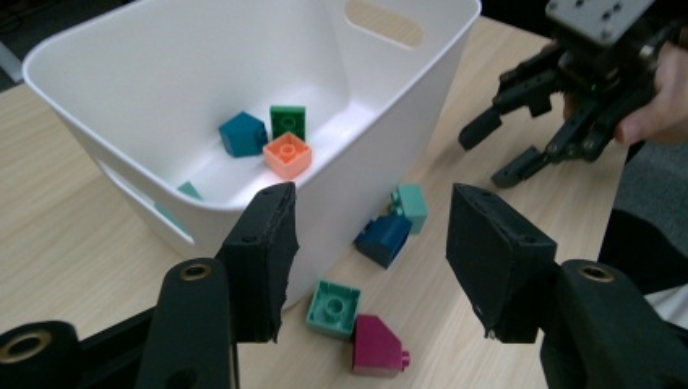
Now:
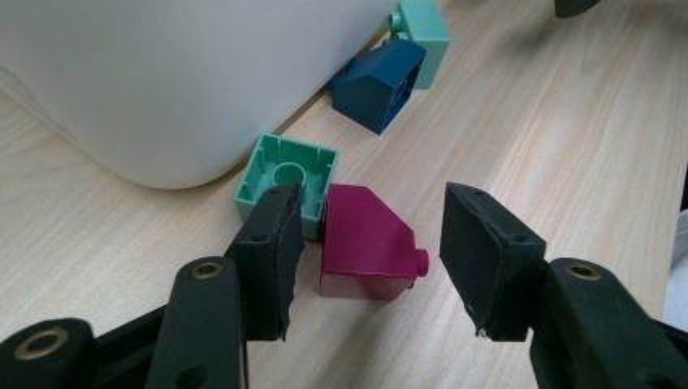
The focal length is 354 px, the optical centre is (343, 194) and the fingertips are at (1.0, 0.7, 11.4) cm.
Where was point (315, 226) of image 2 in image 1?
[349, 336]
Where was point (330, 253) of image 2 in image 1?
[358, 354]
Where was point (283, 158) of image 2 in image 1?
[330, 292]
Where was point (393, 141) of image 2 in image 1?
[395, 274]
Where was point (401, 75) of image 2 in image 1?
[399, 235]
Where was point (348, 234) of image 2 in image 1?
[366, 343]
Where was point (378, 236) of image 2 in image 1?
[382, 344]
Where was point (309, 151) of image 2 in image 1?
[345, 290]
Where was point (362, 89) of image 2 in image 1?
[376, 241]
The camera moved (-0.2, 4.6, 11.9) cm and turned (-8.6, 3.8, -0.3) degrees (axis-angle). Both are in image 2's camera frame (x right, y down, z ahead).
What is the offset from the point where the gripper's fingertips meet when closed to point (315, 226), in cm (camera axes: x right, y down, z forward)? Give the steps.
In image 1: (349, 336)
Lens distortion: small
With the camera's turn undone = (349, 336) rotated by (8.6, -3.8, 0.3) degrees = (325, 277)
Shift in y = 277 - 226 = 51 px
Pixels from centre = 277 - 194 = 83 px
Depth = (focal length × move down - pixels from centre × move ahead) / shift = (354 × 4.6 - 83 × 11.9) / 51 = (1628.4 - 987.7) / 51 = 640.7 / 51 = 12.6 cm
Right of the camera = (x - centre x) × depth / focal length = (315 - 343) × 12.6 / 354 = -1.0 cm
Down from the camera = (y - centre y) × depth / focal length = (226 - 194) × 12.6 / 354 = 1.1 cm
From the fingertips = (right, down, depth) - fingertips = (-1.0, 1.1, 12.6) - (1.0, 0.7, 11.4) = (-2.0, 0.4, 1.2) cm
Would closing now pinch that exact spot? maybe
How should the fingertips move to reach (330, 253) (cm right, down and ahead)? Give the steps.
In image 1: (358, 354)
Lens distortion: small
With the camera's turn undone = (358, 354) rotated by (8.6, -3.8, 0.3) degrees = (334, 294)
Shift in y = 294 - 253 = 41 px
Pixels from centre = 294 - 194 = 100 px
Depth = (focal length × move down - pixels from centre × move ahead) / shift = (354 × 4.6 - 100 × 11.9) / 41 = (1628.4 - 1190) / 41 = 438.4 / 41 = 10.7 cm
Right of the camera = (x - centre x) × depth / focal length = (330 - 343) × 10.7 / 354 = -0.4 cm
Down from the camera = (y - centre y) × depth / focal length = (253 - 194) × 10.7 / 354 = 1.8 cm
From the fingertips = (right, down, depth) - fingertips = (-0.4, 1.8, 10.7) - (1.0, 0.7, 11.4) = (-1.4, 1.1, -0.7) cm
Would closing now pinch that exact spot? yes
